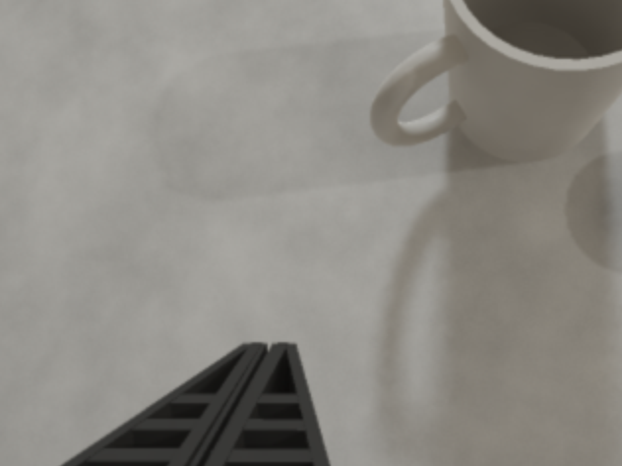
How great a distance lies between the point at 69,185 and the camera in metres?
0.269

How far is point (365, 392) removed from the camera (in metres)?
0.210

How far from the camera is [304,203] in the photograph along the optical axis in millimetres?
229

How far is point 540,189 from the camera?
19.3 centimetres

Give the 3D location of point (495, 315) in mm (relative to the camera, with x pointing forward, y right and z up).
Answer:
(195, 82, -36)

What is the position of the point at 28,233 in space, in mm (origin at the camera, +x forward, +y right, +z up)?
(273, -135, 2)

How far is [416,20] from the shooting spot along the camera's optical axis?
0.723 feet

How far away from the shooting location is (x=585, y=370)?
0.181 meters

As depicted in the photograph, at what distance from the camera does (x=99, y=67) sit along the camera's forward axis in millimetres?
274

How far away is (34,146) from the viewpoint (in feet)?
0.916

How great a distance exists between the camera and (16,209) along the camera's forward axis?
277mm
